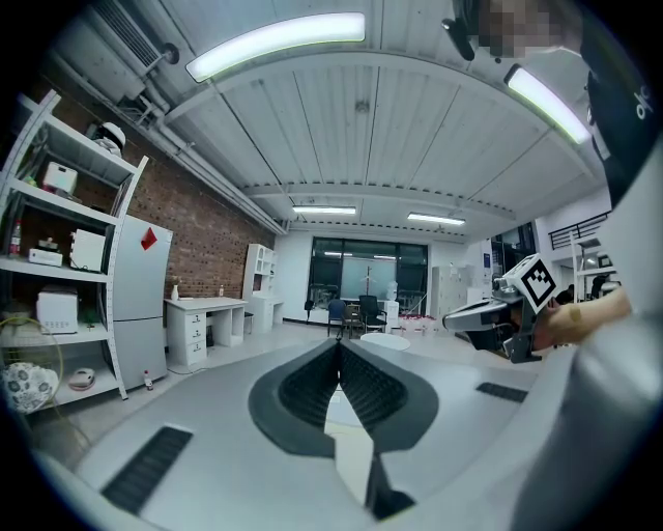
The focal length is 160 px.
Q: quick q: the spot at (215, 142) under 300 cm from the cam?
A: Yes.
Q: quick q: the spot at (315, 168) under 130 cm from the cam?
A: No.
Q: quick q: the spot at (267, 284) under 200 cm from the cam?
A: No.
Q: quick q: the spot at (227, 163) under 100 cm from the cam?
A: No.
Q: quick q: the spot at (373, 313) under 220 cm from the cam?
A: No.
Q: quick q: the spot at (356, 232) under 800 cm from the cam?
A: Yes.
